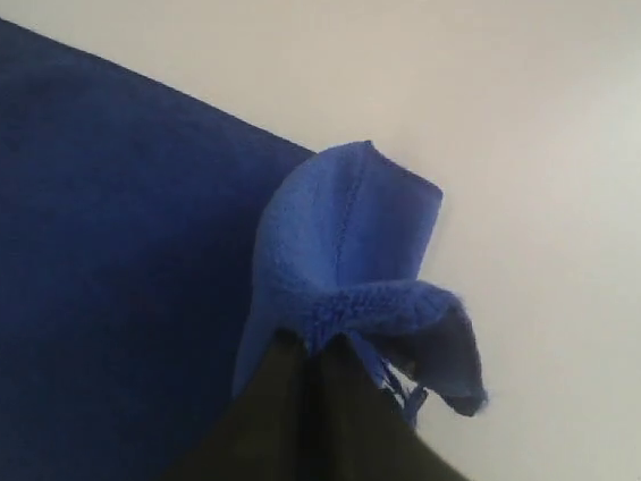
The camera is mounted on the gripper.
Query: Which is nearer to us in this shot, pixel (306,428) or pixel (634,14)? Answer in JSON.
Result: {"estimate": "pixel (306,428)"}
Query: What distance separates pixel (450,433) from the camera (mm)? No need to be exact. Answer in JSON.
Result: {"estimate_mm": 328}
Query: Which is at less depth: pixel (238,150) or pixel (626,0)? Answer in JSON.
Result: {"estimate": "pixel (238,150)"}
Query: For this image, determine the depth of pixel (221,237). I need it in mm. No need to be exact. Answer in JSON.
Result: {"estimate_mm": 308}
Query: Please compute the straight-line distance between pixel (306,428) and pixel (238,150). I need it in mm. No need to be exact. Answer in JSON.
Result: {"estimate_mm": 244}
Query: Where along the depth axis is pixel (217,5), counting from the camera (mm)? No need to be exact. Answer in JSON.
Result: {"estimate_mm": 349}
